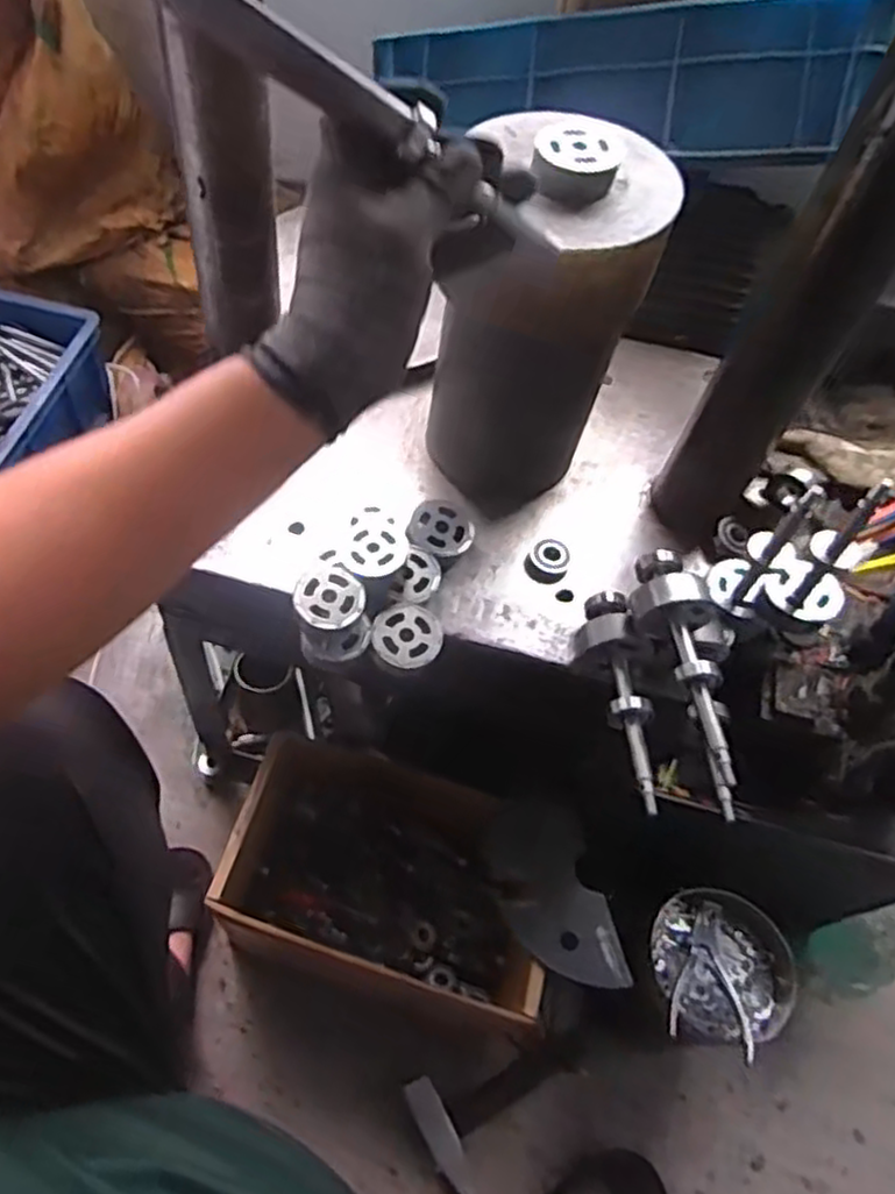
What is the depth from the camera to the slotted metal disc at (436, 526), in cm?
65.6
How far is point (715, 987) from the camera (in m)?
0.720
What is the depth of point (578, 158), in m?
0.489
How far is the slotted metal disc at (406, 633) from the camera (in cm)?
60.4
